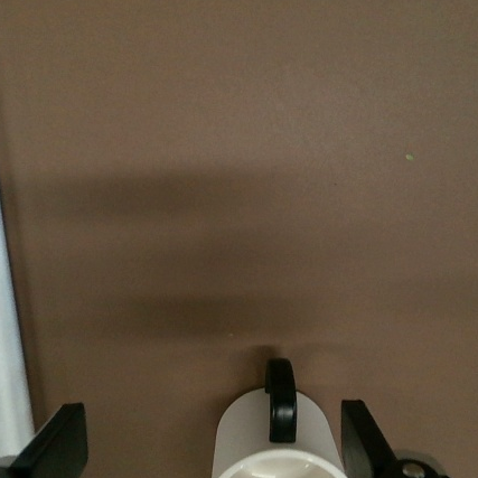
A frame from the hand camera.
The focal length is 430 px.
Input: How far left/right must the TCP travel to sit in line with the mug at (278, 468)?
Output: 0.040 meters to the right
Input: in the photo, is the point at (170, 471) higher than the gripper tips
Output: No
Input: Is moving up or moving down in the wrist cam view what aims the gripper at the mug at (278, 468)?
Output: Down
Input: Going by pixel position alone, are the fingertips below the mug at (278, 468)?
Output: No
